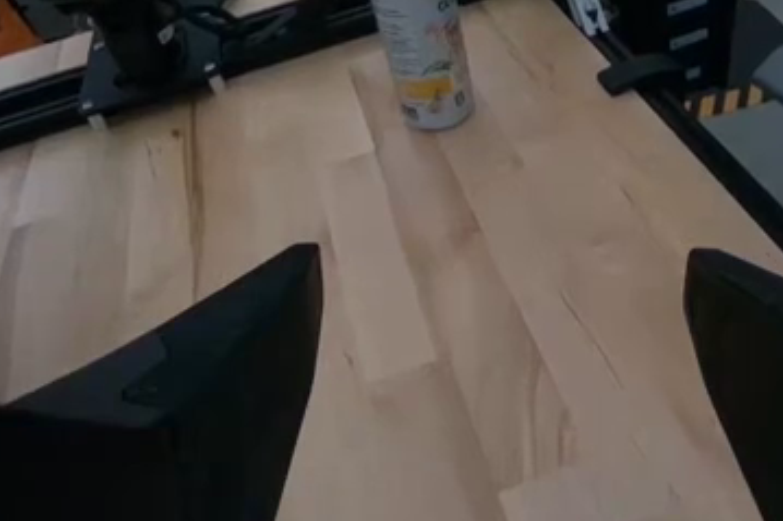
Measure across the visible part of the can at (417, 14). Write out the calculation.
Physical size ≈ 5.5 cm
Endpoints: (377, 25), (457, 5)
Size in the image = √((457 − 377)² + (25 − 5)²) = 82 px
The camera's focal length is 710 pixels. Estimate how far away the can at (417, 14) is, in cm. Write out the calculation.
Depth = focal length × physical size ÷ size in the image = 710 × 5.5 ÷ 82 = 47.6 cm
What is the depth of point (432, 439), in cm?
35.0
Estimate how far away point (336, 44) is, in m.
0.65
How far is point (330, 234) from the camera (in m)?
0.47
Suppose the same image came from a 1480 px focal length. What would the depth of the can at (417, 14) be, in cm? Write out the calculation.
Depth = focal length × physical size ÷ size in the image = 1480 × 5.5 ÷ 82 = 99.3 cm
